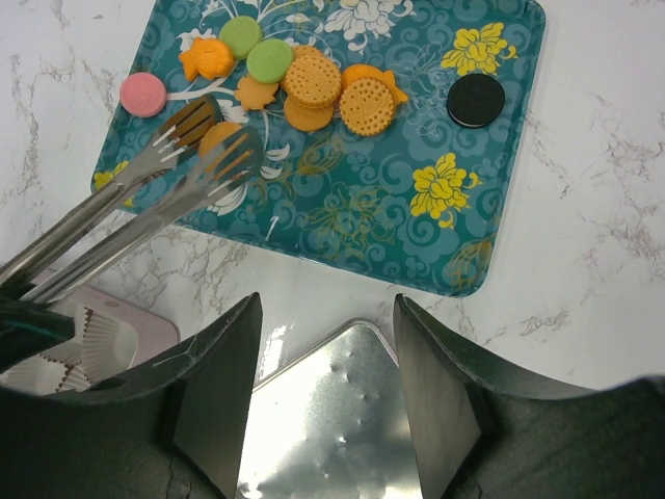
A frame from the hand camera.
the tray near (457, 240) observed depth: 13in
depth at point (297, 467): 13in
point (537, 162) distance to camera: 13in
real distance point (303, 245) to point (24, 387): 11in
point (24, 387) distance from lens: 14in
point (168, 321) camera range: 14in
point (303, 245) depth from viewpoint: 14in
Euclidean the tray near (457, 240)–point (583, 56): 8in
